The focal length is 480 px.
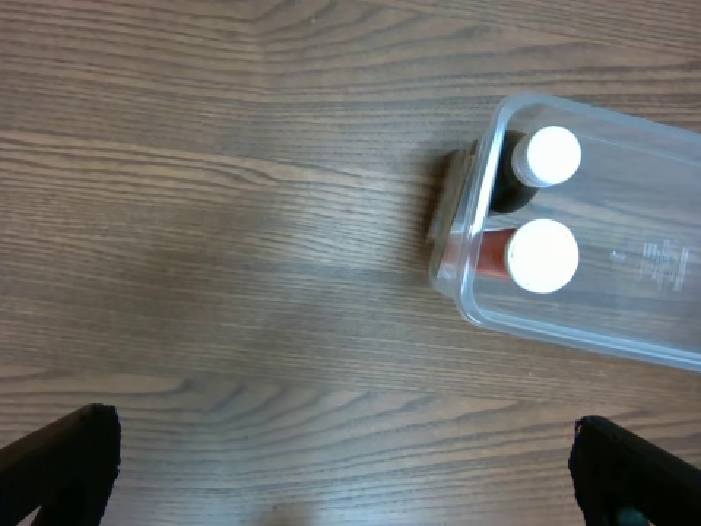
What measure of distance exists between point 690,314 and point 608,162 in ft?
0.469

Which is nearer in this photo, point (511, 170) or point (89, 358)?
point (511, 170)

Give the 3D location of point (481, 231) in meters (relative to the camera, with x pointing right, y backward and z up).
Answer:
(0.070, -0.256, 0.017)

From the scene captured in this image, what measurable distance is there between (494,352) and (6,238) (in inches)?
14.11

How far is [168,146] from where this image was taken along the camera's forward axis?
32.9 cm

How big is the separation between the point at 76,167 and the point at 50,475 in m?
0.302

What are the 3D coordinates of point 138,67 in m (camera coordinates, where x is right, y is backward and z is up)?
(-0.147, -0.324, 0.135)

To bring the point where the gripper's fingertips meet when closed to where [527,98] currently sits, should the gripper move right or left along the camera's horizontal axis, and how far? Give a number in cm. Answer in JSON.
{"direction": "right", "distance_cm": 9.9}

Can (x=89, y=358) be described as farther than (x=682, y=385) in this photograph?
No

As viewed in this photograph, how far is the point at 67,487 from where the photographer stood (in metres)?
0.079

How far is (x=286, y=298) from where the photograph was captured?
34.4 cm

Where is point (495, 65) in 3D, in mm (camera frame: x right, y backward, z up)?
(109, -358, 149)

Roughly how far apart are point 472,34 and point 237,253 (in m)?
0.238

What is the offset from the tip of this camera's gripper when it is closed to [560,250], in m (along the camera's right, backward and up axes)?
(0.099, -0.124, 0.040)

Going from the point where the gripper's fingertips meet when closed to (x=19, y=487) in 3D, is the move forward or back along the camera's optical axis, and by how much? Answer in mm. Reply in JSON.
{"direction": "back", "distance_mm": 29}

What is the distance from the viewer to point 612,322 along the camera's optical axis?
1.241 feet

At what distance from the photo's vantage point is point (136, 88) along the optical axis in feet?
1.065

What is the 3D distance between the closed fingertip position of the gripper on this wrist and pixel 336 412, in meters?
0.268

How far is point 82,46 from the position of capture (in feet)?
1.047

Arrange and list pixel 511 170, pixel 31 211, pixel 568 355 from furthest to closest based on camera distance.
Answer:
pixel 568 355
pixel 31 211
pixel 511 170

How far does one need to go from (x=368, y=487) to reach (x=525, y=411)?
0.135 metres

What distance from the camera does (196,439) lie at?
0.338 metres

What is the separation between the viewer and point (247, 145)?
33.6 cm

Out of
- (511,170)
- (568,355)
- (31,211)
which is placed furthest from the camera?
(568,355)

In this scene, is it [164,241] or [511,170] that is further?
[164,241]

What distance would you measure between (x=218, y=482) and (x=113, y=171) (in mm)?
234

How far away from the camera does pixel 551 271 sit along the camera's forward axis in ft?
0.719
